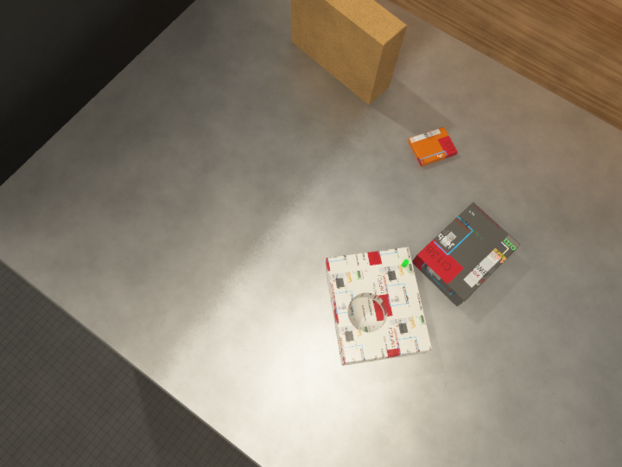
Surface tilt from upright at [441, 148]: 90 degrees
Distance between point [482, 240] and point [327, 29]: 322 millimetres
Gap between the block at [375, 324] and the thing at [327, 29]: 214 millimetres
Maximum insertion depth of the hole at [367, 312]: 22 millimetres
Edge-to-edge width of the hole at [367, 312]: 44 millimetres
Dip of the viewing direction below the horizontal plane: 70 degrees
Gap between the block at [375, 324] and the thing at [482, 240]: 7 millimetres
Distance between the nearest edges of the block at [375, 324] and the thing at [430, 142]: 123 millimetres
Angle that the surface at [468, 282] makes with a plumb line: 90 degrees
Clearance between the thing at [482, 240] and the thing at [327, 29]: 193 millimetres
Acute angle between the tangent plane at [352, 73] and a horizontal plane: 90 degrees
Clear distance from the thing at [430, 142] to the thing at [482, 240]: 76 millimetres
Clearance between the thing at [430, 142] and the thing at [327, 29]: 73 millimetres
